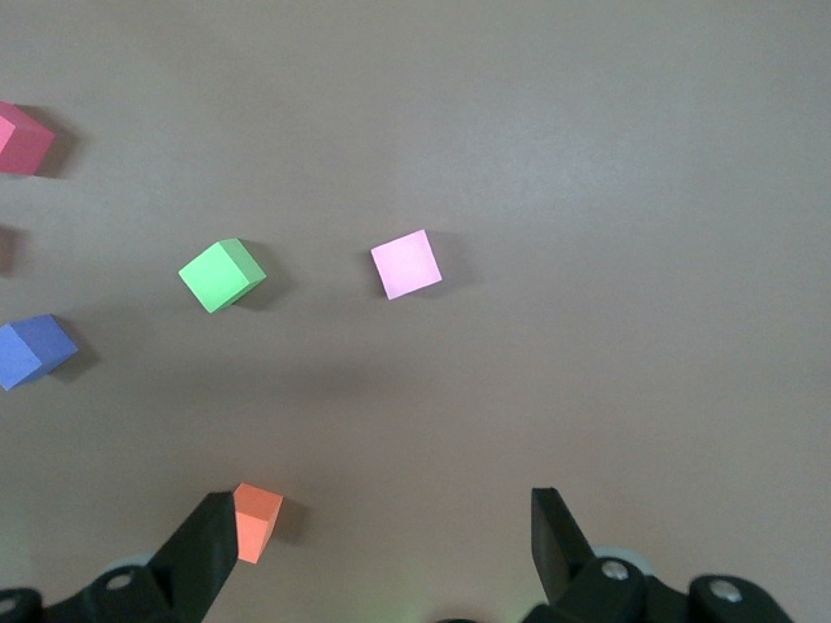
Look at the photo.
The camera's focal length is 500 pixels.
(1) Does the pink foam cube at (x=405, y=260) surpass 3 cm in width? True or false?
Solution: True
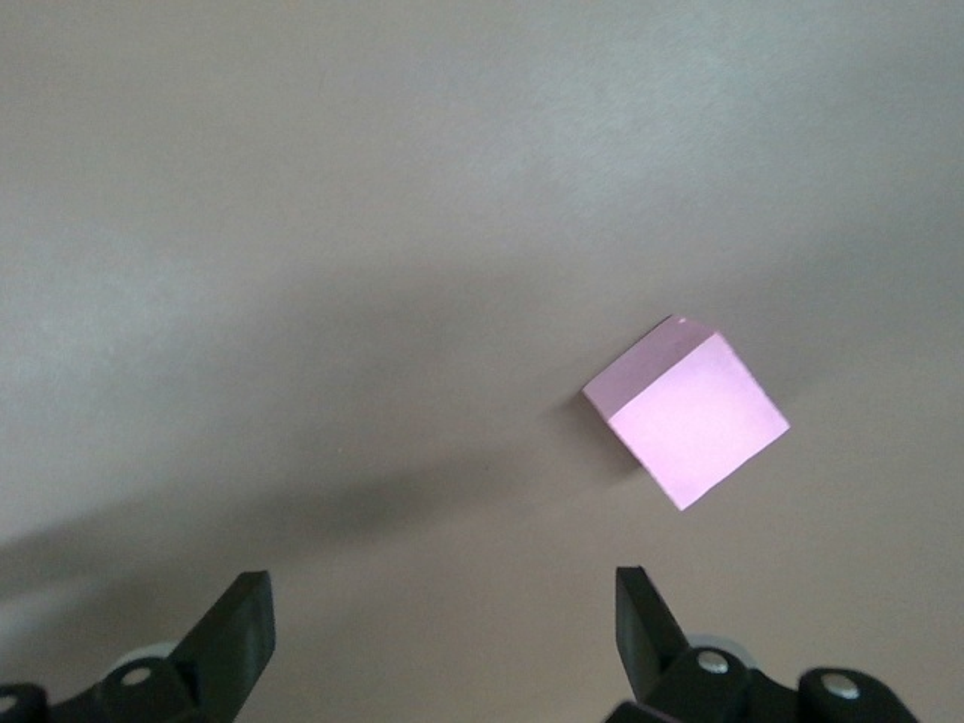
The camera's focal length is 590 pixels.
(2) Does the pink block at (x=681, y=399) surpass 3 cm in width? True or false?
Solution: True
